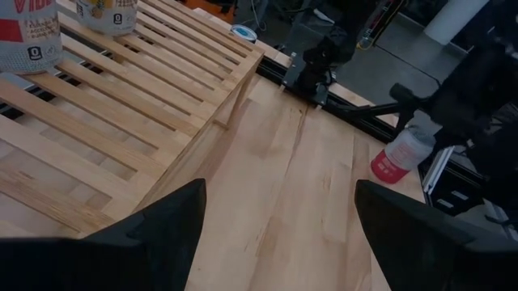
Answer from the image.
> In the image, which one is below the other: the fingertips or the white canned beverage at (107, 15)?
The fingertips.
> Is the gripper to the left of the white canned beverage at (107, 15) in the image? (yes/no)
No.
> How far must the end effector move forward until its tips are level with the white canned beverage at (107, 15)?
7.4 inches.
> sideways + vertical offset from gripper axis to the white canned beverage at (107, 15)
6.4 inches left and 3.6 inches up.
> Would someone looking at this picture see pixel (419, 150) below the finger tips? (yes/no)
No.
